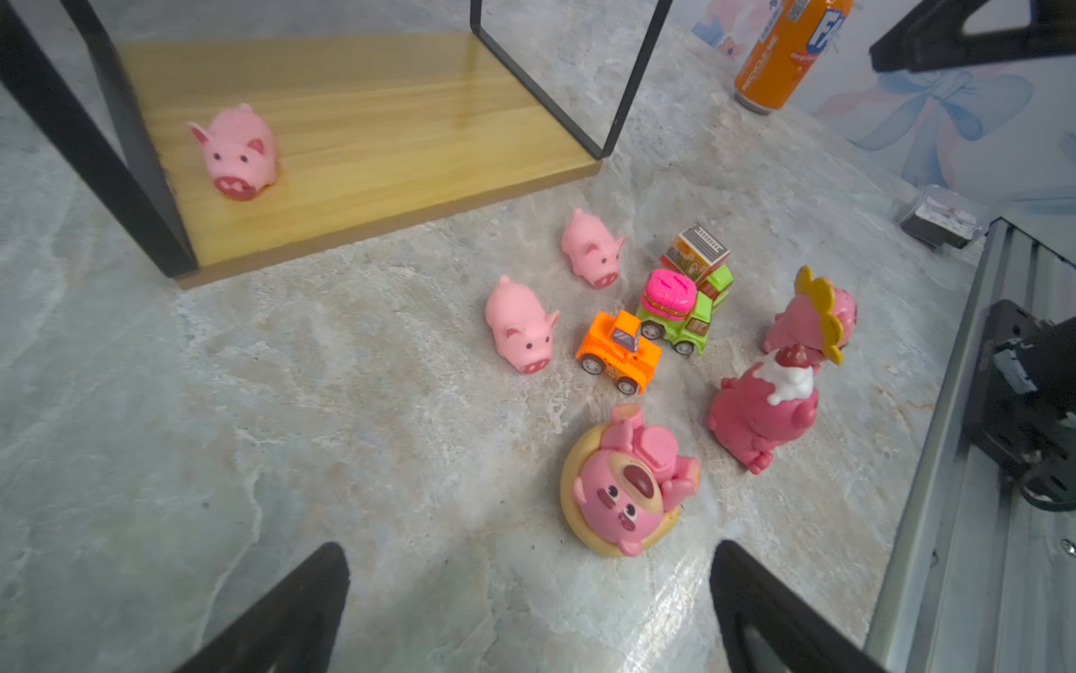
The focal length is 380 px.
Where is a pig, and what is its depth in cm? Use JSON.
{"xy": [517, 318], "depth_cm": 19.3}
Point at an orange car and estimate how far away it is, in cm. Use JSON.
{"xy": [618, 354], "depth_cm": 20.3}
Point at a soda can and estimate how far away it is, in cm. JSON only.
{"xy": [805, 22], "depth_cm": 38.8}
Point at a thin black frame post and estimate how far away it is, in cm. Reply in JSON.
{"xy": [132, 197], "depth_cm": 14.4}
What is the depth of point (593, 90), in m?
0.395
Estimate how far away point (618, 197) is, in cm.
31.0
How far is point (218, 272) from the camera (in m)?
0.191
